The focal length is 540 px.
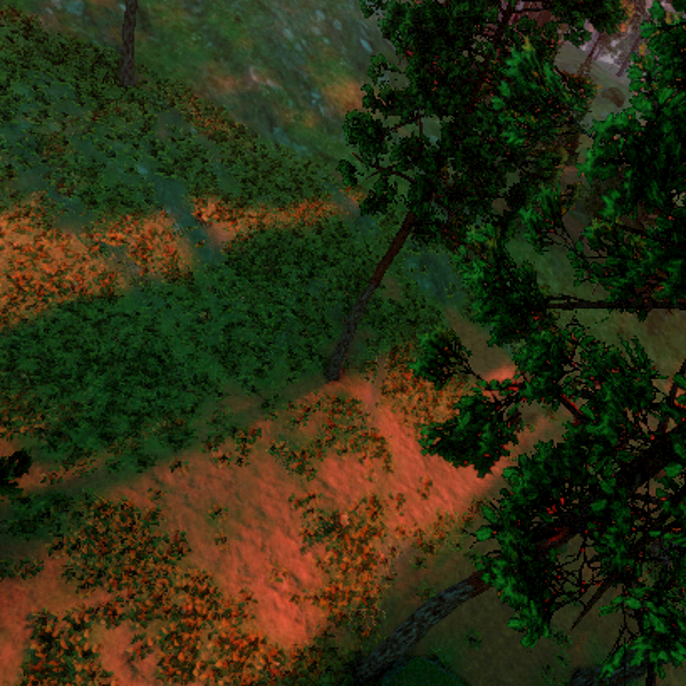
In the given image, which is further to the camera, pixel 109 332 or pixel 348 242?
pixel 348 242

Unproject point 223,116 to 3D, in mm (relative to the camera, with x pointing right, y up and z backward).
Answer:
(-7308, 14435, -36079)

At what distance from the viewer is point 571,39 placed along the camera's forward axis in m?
15.4

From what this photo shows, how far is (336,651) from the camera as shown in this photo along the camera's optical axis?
19.7 meters

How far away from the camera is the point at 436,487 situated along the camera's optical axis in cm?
2591

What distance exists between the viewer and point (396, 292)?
33932 mm

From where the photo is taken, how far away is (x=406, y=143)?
57.9 feet

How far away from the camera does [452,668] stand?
20.5m

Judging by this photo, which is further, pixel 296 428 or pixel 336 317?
pixel 336 317

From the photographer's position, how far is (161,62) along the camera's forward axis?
35930mm

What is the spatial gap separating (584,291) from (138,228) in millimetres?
32120

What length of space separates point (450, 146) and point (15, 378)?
1904 centimetres

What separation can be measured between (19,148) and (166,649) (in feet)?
77.9

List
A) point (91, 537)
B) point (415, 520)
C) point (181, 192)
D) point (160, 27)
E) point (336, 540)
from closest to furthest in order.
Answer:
point (91, 537) → point (336, 540) → point (415, 520) → point (181, 192) → point (160, 27)

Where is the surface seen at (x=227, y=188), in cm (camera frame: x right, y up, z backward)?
(-655, 906, -3313)

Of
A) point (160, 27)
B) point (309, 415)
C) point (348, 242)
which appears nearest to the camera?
point (309, 415)

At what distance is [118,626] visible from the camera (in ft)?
59.9

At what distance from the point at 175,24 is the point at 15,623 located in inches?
1414

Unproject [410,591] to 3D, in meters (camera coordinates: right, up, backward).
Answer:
(2.95, -10.53, -22.23)

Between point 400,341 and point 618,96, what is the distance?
180 feet

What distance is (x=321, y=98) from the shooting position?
4125 centimetres

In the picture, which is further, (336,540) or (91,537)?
(336,540)

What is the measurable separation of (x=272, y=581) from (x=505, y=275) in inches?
658
